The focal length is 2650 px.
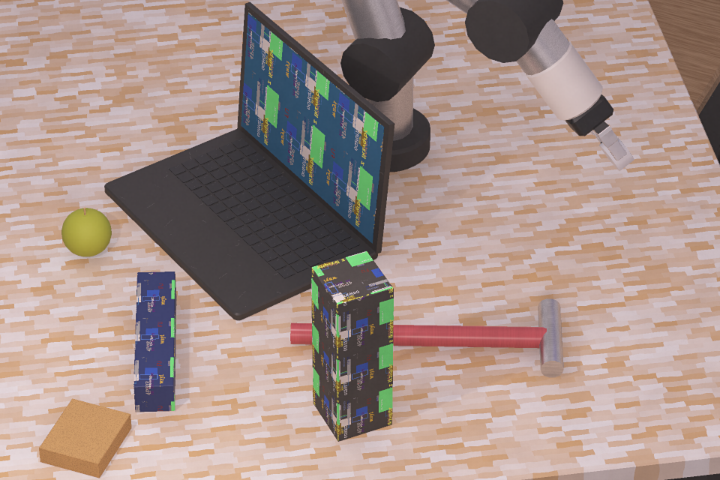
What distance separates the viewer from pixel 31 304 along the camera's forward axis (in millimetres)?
3182

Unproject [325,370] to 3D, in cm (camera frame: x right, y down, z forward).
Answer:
(-3.8, 14.6, 296.8)

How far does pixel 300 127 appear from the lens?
129.89 inches

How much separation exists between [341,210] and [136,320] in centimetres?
32.5

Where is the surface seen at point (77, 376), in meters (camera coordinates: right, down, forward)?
(-0.328, 0.159, 3.082)

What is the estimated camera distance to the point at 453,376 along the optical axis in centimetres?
308.4

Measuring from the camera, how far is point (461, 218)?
3.308m

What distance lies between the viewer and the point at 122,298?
3189mm

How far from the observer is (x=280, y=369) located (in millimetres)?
3092

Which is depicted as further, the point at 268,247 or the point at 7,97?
the point at 7,97

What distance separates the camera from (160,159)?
340.1 cm

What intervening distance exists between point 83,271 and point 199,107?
1.169ft

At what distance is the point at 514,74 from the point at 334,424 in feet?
2.421

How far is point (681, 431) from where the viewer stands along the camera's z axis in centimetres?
301.2

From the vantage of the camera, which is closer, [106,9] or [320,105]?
[320,105]

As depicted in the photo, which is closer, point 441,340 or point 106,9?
point 441,340

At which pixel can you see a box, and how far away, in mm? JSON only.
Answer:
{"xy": [155, 342], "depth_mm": 3068}

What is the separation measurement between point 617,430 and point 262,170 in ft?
2.038
